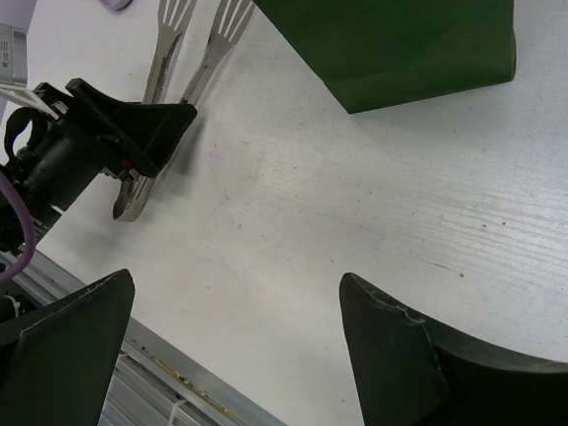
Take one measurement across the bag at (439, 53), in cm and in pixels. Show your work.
Actual size ≈ 12.7 cm
Edges: (299, 53), (516, 53)
Size in pixels = 516 - 299 = 217 px
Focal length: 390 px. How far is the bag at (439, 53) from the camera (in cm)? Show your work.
Depth = focal length × actual size / size in pixels = 390 × 12.7 / 217 = 22.8 cm
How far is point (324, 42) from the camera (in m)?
0.22
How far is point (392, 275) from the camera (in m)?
0.28
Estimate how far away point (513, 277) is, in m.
0.23
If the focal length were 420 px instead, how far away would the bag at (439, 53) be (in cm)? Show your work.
Depth = focal length × actual size / size in pixels = 420 × 12.7 / 217 = 24.6 cm
